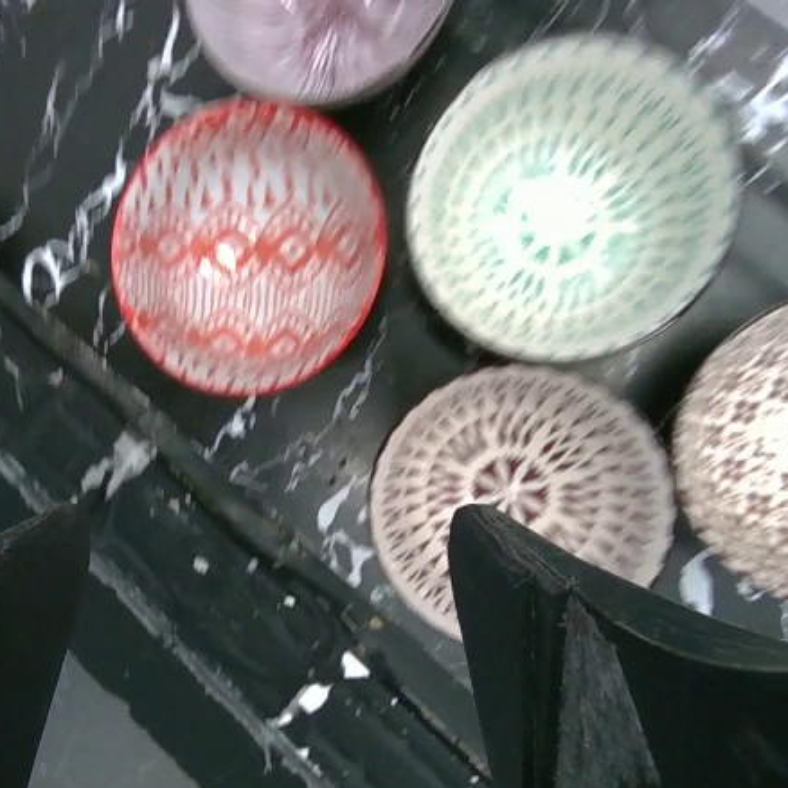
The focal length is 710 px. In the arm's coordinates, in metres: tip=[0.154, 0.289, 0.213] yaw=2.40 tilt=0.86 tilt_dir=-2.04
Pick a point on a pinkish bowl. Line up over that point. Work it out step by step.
Pinkish bowl: at (308, 53)
Spot straight below the gripper: (383, 459)
Error right in the picture ~ -0.040 m
Error up in the picture ~ 0.180 m
Picture right, in the arm's axes = (cos(yaw), sin(yaw)) = (cos(2.40), sin(2.40)) = (-0.737, 0.675)
Picture up, in the arm's axes = (-sin(yaw), cos(yaw)) = (-0.675, -0.737)
Move = error right * picture right + error up * picture up = -0.040 * (-0.737, 0.675) + 0.180 * (-0.675, -0.737) = (-0.092, -0.160) m
New position = tip + move = (0.154, 0.289) + (-0.092, -0.160) = (0.062, 0.129) m
Length of the move = sqrt((-0.092)**2 + (-0.160)**2) = 0.185 m
Lined up before moving (within 0.02 m)? 0.185 >= 0.02, so no
